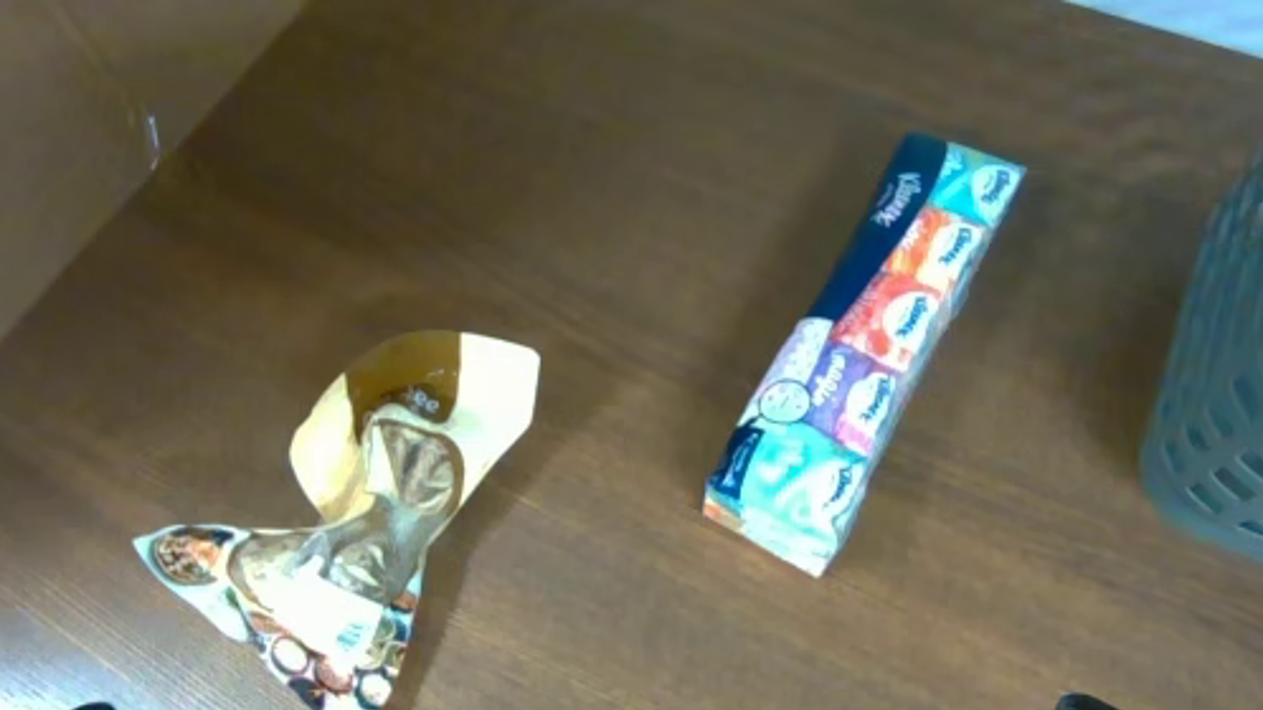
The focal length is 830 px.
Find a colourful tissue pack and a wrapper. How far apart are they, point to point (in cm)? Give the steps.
Colourful tissue pack: at (784, 493), depth: about 40.0 cm
Wrapper: at (417, 419), depth: about 43.9 cm
Offset across the image: about 19.2 cm
Depth offset = 43.9 - 40.0 = 3.9 cm
Total distance = sqrt(offset across the image^2 + depth offset^2) = sqrt(19.2^2 + 3.9^2) = 19.6 cm
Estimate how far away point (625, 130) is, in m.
0.569
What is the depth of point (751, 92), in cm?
57.8
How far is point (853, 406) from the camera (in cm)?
41.7
